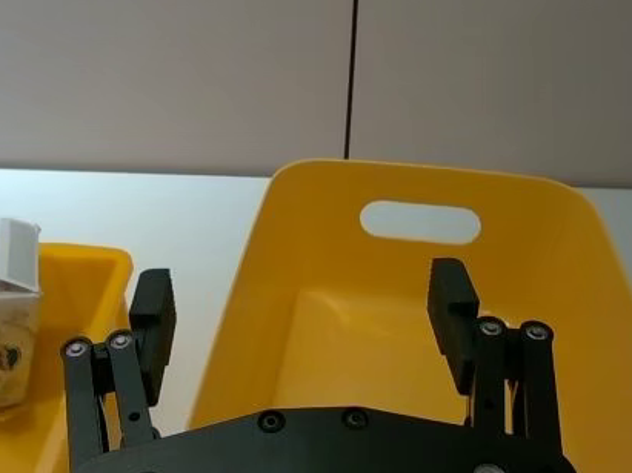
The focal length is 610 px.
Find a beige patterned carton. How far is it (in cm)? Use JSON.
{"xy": [3, 317], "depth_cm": 33.3}
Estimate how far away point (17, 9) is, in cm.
51.2
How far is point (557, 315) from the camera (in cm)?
39.5
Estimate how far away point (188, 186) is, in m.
0.581
